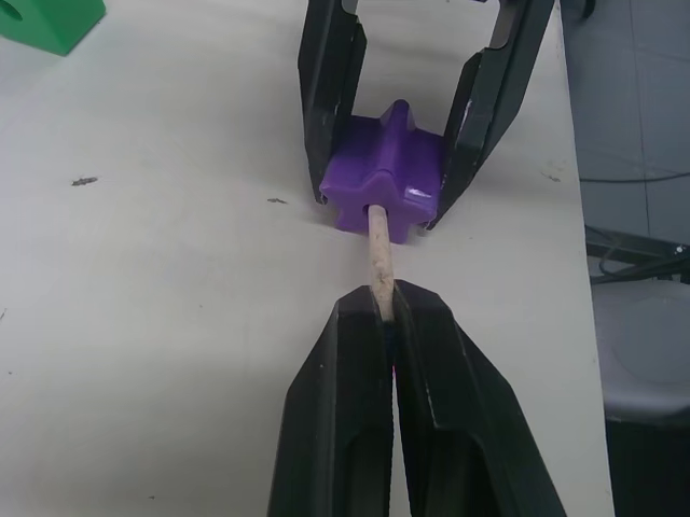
Camera-to-point at (467, 234) range? (Unit: inches) Reply in plain English.

The image puts the point at (467, 234) at a depth of 5.5 inches.

From the camera's point of view, is the point at (520, 283) or the point at (488, 381) farther away? Reply in plain English.

Of the point at (488, 381) and the point at (520, 283), the more distant from the viewpoint is the point at (520, 283).

Estimate the distance between the camera and the point at (519, 279). (Unit: inches) Reply in plain English.

In this image, the depth of the point at (519, 279) is roughly 5.2 inches.

depth from camera for the point at (72, 325)
(Unit: inches) Reply in plain English.

The depth of the point at (72, 325) is 4.6 inches.

So how far away from us is the point at (193, 313) in this picture? (Unit: inches) Reply in plain English.

The point at (193, 313) has a depth from the camera of 4.7 inches.

depth from camera for the point at (56, 406)
(Unit: inches) Reply in plain English.

The camera sees the point at (56, 406) at a depth of 4.2 inches.

